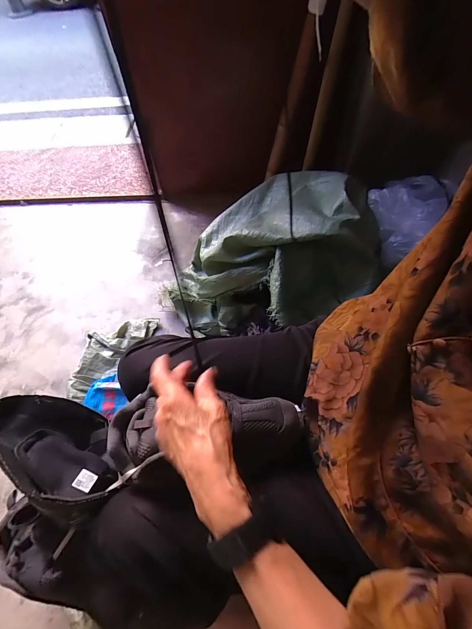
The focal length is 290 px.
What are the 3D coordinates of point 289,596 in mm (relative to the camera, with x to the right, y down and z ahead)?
(36, 190, 196)

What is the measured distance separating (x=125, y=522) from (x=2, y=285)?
1177 millimetres

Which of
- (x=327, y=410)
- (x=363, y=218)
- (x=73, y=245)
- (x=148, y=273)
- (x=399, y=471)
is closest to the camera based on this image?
(x=399, y=471)

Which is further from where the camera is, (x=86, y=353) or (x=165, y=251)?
(x=165, y=251)

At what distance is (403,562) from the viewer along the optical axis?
11.58 inches

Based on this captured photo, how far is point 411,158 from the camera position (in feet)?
2.52

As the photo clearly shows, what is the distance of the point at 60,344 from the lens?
95.8 cm

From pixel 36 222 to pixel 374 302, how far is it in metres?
1.54

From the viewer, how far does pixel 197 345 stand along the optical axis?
1.513 ft

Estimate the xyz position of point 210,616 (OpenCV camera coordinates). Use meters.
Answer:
(-0.033, 0.389, 0.374)

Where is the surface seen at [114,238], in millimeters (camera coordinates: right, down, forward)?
(-527, -329, 1260)

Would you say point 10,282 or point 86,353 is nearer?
point 86,353

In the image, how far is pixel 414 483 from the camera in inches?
10.90

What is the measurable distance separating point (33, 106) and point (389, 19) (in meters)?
2.63

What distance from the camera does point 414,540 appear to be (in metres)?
0.29

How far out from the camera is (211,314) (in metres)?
0.94

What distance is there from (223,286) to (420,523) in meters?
0.70

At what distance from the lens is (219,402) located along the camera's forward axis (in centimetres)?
29.2

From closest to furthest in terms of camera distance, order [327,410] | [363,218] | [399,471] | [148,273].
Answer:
[399,471], [327,410], [363,218], [148,273]

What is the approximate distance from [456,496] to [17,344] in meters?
1.19

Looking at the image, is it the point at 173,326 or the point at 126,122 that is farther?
the point at 126,122

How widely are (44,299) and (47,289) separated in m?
0.05

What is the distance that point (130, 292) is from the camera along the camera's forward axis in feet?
3.53
